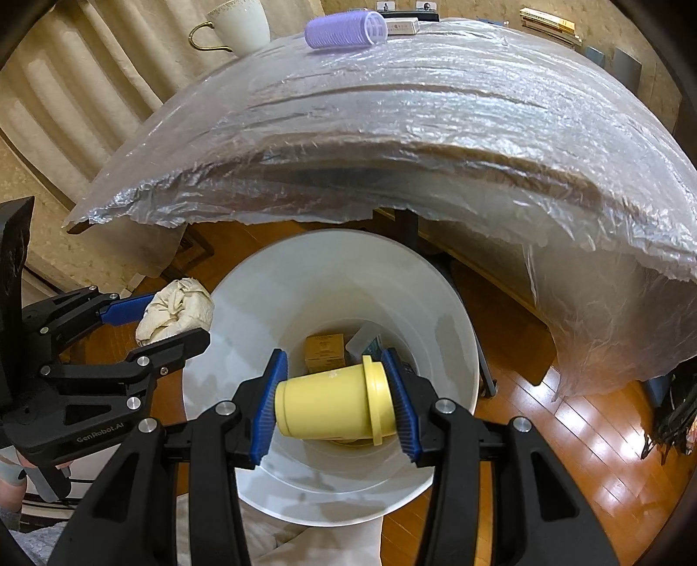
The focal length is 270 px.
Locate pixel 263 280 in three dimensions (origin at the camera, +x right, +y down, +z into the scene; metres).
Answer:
(-0.085, -0.016, 0.305)

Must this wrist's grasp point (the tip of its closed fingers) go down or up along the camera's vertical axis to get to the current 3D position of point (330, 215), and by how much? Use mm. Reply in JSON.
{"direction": "up", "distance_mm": 67}

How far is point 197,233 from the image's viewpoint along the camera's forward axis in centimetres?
133.8

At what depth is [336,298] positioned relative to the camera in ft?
1.118

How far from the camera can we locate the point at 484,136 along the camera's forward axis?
7.2 cm

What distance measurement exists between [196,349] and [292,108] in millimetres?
138

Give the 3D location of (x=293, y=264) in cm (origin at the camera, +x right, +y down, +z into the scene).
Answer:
(-4.9, -3.4, 31.0)

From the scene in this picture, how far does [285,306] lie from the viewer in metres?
0.335

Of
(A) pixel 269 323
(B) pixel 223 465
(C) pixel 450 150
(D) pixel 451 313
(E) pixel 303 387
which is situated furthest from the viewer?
(A) pixel 269 323

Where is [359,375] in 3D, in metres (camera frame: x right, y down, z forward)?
(0.009, 0.031, 0.097)

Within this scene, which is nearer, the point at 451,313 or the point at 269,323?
the point at 451,313

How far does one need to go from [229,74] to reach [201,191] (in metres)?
0.250

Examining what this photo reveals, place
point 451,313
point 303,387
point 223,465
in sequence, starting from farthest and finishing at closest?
point 451,313
point 303,387
point 223,465

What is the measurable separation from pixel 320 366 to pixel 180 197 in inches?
12.38

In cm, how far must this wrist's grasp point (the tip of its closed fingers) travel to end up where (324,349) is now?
25.9

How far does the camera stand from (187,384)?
9.17 inches

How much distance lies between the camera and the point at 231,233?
4.484 ft

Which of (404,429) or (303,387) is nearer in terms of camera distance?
(404,429)

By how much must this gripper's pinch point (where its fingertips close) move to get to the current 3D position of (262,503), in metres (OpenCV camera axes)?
(-0.063, 0.139, 0.039)

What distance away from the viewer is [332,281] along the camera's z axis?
324 mm

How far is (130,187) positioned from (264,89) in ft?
0.385

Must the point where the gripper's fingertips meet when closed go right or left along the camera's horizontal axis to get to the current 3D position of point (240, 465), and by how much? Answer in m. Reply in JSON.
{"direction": "left", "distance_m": 0.029}

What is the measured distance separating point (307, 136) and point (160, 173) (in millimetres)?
101

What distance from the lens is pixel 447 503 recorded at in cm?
4.2

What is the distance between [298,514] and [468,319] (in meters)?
0.204

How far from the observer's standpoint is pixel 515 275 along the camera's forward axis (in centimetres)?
54.4

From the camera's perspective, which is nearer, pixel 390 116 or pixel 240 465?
pixel 240 465
